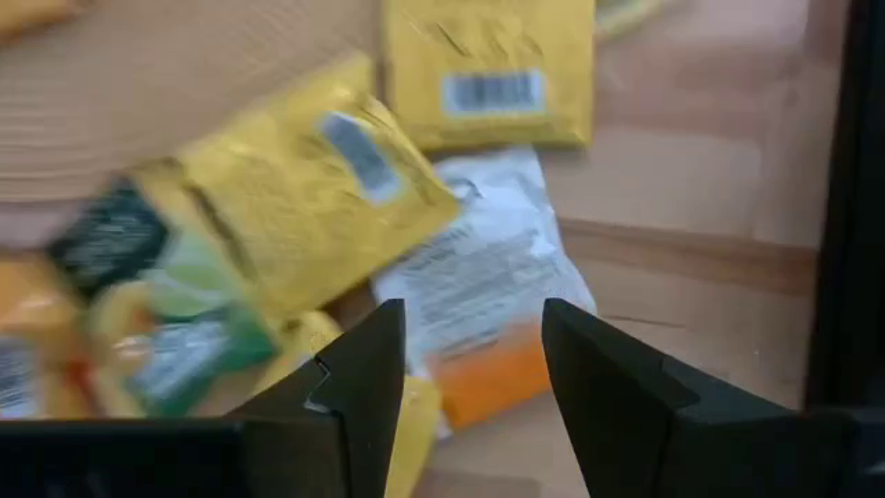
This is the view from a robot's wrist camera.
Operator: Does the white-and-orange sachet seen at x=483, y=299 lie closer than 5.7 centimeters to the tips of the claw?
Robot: Yes.
